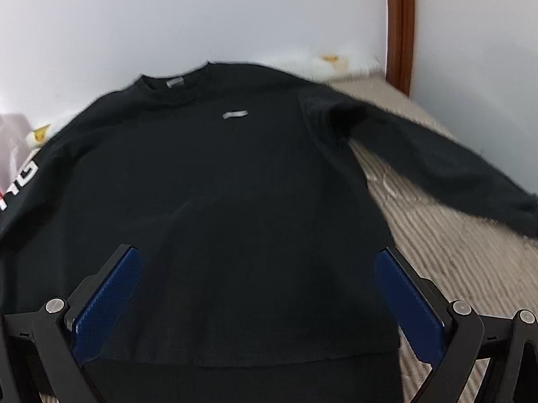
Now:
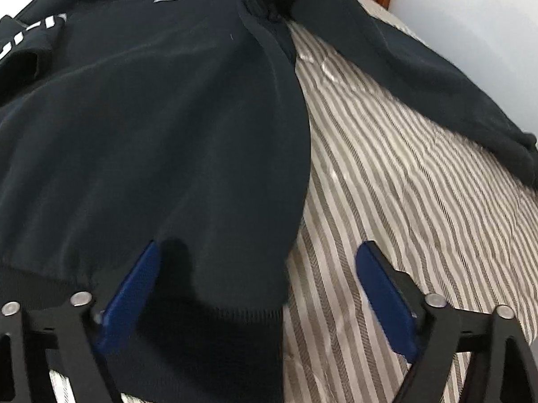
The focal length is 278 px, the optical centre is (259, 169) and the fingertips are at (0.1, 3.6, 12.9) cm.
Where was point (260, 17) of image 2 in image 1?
[332, 145]
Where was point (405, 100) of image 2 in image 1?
[443, 199]
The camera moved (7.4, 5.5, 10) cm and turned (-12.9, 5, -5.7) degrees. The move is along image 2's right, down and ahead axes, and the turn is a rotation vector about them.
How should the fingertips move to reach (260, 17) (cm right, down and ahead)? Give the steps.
In image 1: (332, 145)
Lens distortion: too large to triangulate
Depth ≈ 26.8 cm
Right of the camera ≈ 0.2 cm
Down from the camera ≈ -16.4 cm
From the fingertips = (right, down, depth) - fingertips = (0.2, -16.4, 26.8) - (0.1, 3.6, 12.9) = (0.1, -20.0, 13.9) cm
Between the fingers? no
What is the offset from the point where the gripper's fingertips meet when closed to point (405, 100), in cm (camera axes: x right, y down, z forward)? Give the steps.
In image 1: (443, 199)
Lens distortion: too large to triangulate
Depth ≈ 21.9 cm
Right of the camera ≈ 13.2 cm
Down from the camera ≈ -6.2 cm
From the fingertips = (right, down, depth) - fingertips = (13.2, -6.2, 21.9) - (0.1, 3.6, 12.9) = (13.1, -9.8, 9.0) cm
Between the fingers? no
